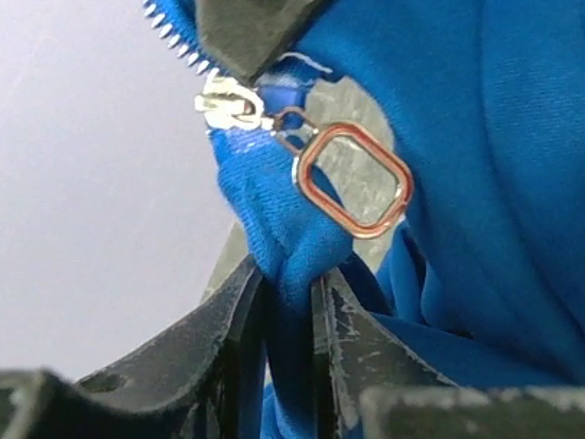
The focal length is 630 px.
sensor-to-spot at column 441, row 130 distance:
12.2 centimetres.
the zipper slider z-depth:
12.0 centimetres.
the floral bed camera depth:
Can't see any floral bed.
